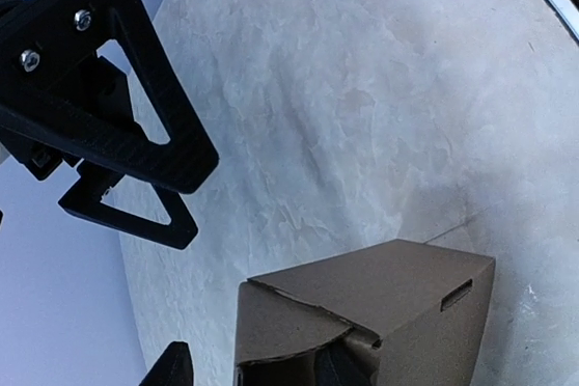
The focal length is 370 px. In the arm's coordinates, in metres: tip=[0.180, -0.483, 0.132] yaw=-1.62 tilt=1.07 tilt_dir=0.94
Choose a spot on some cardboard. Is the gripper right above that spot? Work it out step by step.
Cardboard: at (405, 303)
Going straight down, the gripper lands at: (452, 276)
Error right in the picture ≈ 0.021 m, after correcting for the viewing angle (in raw pixels, the point is left of the landing spot)
Error up in the picture ≈ 0.010 m, after correcting for the viewing angle (in raw pixels, the point is below the landing spot)
Picture right, in the arm's axes = (cos(yaw), sin(yaw)) = (cos(-1.62), sin(-1.62)) = (-0.049, -0.999)
Picture up, in the arm's axes = (-sin(yaw), cos(yaw)) = (0.999, -0.049)
Move = error right · picture right + error up · picture up = 0.021 · (-0.049, -0.999) + 0.010 · (0.999, -0.049) = (0.009, -0.021) m
New position = tip + move = (0.180, -0.483) + (0.009, -0.021) = (0.189, -0.504) m
Length of the move = √(0.009² + (-0.021)²) = 0.023 m
Lined up (within 0.02 m)? 0.023 ≥ 0.02, so no
